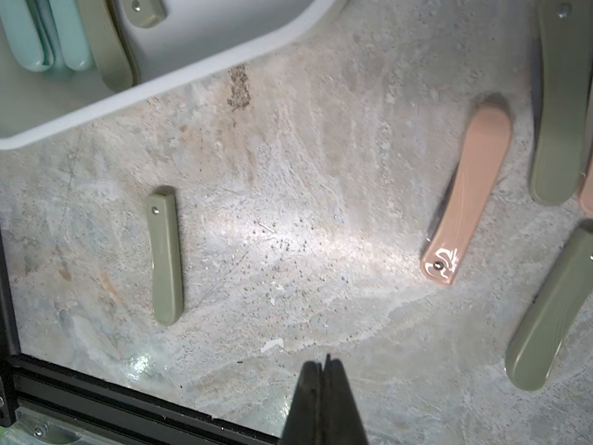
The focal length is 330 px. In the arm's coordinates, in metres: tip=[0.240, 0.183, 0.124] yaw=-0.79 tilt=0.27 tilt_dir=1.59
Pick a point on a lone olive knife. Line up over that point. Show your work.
Lone olive knife: at (167, 255)
Where the gripper would land: (354, 218)
Gap right in the picture: about -0.133 m
Gap up in the picture: about -0.035 m
Picture right, in the arm's axes = (cos(yaw), sin(yaw)) = (cos(-0.79), sin(-0.79)) = (0.704, -0.710)
Picture up, in the arm's axes = (-sin(yaw), cos(yaw)) = (0.710, 0.704)
Move = gap right * picture right + gap up * picture up = -0.133 * (0.704, -0.710) + (-0.035) * (0.710, 0.704) = (-0.118, 0.070) m
New position = tip + move = (0.240, 0.183) + (-0.118, 0.070) = (0.122, 0.253) m
Distance to move = sqrt((-0.118)^2 + 0.070^2) = 0.137 m
Lined up before the move (within 0.02 m)? 0.137 >= 0.02, so no
